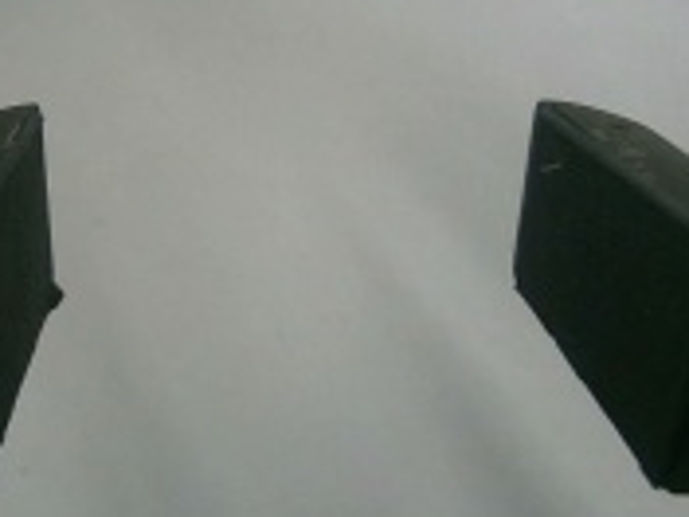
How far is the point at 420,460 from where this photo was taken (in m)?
0.172

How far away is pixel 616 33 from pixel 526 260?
0.100m

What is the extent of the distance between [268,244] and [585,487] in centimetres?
8.1

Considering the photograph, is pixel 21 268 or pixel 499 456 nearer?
pixel 21 268

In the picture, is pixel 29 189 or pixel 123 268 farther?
pixel 123 268

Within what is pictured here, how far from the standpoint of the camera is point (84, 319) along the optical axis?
20.1 cm

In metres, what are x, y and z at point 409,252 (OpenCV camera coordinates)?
(0.013, -0.002, 0.187)

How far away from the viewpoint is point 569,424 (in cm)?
16.8

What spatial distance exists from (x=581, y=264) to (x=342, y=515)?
0.092 m

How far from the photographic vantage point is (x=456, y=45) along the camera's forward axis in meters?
0.201

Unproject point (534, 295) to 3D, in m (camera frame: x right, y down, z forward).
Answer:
(0.023, 0.004, 0.113)

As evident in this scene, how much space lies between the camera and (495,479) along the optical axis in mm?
168

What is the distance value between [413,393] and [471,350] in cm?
1.5

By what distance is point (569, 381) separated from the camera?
17.1 centimetres

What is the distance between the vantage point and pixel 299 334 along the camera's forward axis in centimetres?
18.7

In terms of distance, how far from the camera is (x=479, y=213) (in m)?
0.186

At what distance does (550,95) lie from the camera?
19.1 centimetres

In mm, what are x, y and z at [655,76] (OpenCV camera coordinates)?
(65, -39, 188)

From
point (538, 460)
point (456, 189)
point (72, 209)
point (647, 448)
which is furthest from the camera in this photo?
point (72, 209)

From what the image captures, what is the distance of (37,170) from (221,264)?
100 millimetres

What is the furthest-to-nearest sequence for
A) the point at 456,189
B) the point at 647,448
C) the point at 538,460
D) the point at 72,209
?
1. the point at 72,209
2. the point at 456,189
3. the point at 538,460
4. the point at 647,448

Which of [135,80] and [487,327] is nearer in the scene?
[487,327]

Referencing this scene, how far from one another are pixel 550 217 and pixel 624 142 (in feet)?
0.043
